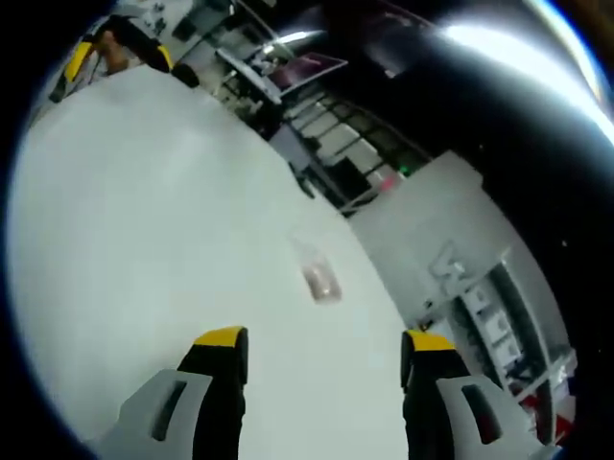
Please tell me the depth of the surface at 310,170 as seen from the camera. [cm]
Close to 229.0 cm.
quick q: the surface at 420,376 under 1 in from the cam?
nope
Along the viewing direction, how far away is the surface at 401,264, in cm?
Around 254.8 cm.
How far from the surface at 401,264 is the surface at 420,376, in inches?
~106.7 in
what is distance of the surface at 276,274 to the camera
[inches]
I'd say 10.2 in.
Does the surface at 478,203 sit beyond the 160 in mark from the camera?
nope
